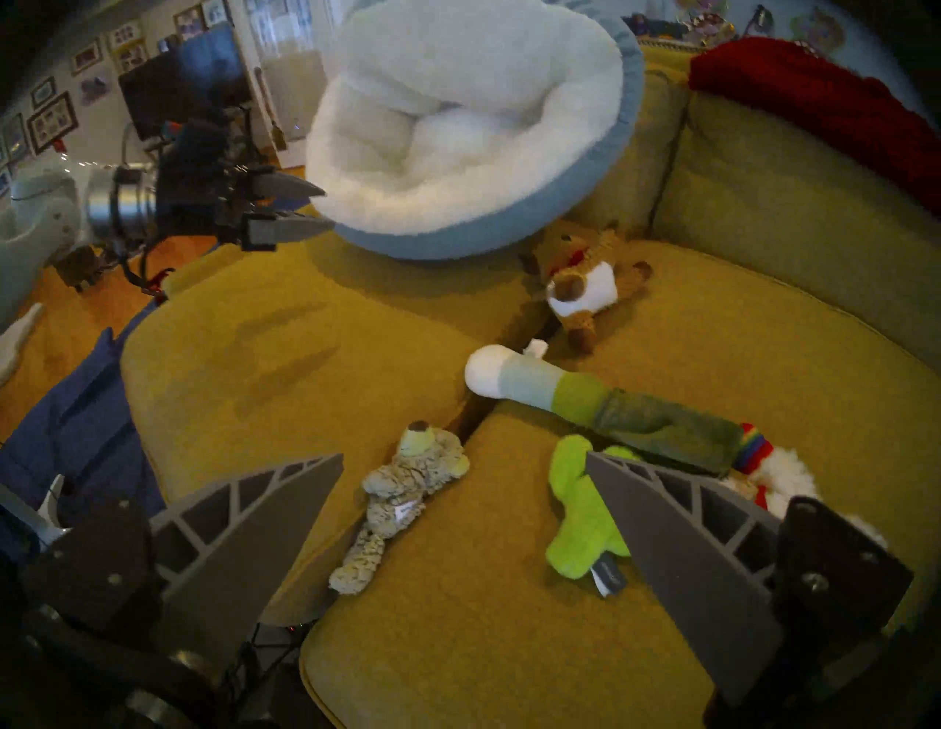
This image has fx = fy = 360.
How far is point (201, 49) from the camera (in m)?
2.65
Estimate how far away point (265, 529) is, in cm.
7.2
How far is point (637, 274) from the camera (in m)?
0.40
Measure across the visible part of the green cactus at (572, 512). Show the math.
Real size ≈ 8.7 cm
Endpoints: (552, 454), (591, 566)
Size in the image = √((591 - 552)² + (566 - 454)²) = 119 px
